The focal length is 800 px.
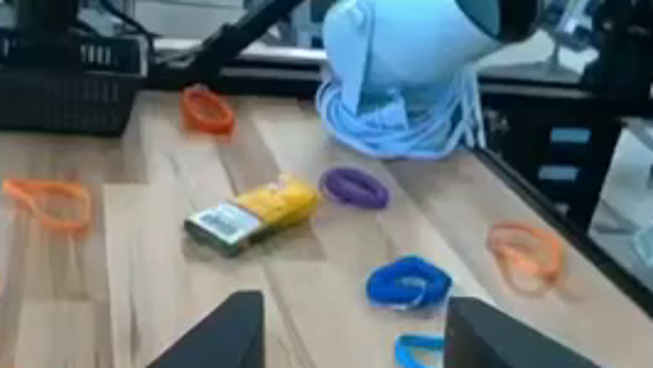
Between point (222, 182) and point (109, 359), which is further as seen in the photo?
point (222, 182)

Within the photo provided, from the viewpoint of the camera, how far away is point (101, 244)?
46.0cm

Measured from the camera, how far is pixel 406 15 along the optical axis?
606mm

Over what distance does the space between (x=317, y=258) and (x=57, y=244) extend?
0.155 m

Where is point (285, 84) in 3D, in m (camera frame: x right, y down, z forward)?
(-0.040, -0.095, 0.766)

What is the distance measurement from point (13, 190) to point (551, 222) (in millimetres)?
377

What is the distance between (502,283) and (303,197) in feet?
0.451

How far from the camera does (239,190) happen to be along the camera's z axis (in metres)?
0.559

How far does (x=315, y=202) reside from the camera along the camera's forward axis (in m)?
0.535

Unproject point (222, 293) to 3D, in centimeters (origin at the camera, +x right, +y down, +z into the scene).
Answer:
(-5.8, 6.0, 43.5)

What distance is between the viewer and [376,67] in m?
0.649

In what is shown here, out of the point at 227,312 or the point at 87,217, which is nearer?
the point at 227,312

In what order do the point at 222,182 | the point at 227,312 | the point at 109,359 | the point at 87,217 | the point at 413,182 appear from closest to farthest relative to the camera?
1. the point at 227,312
2. the point at 109,359
3. the point at 87,217
4. the point at 222,182
5. the point at 413,182

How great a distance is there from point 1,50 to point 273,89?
248mm

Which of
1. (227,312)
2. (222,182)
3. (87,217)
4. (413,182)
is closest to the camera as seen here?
(227,312)

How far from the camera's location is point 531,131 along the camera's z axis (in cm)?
85.2

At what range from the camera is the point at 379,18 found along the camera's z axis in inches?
24.63

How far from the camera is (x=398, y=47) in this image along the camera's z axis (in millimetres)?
626

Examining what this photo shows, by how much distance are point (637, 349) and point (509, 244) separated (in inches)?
4.70

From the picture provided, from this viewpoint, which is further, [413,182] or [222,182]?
[413,182]

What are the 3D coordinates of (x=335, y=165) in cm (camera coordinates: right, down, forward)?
(0.6, -1.4, 63.1)

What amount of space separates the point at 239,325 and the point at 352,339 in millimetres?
329

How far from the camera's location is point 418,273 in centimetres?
48.2
